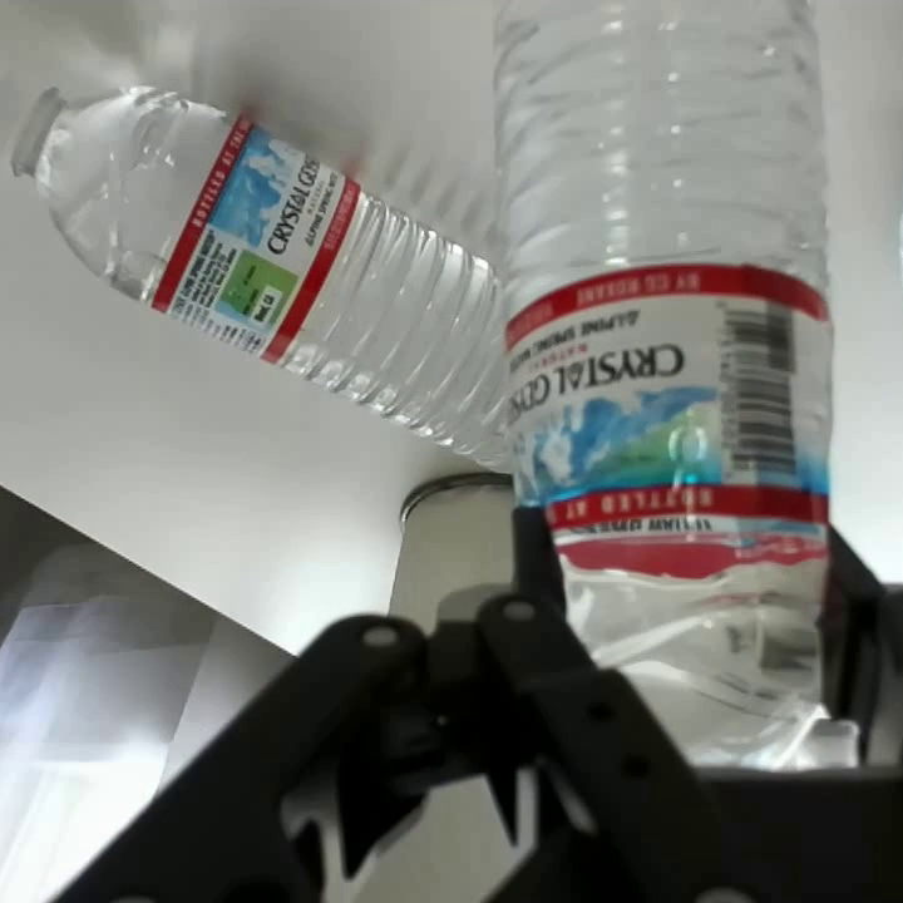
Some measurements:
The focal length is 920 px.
**Tell me how wide the label at (275,208) is. In cm, please. Round it. Reply in plain English.**
About 4 cm.

**Find the distance between the similar bottle at (230,230) and the camera. In cm, please. Round it. Reply in plain English.**
Approximately 26 cm.

**Figure out the length of the label at (275,208). In cm, please. Round it. Reply in plain English.**
That's around 6 cm.

**Compute the depth of the label at (275,208) in camera coordinates. In cm, please. Round it. Reply in plain English.**
Roughly 27 cm from the viewpoint.

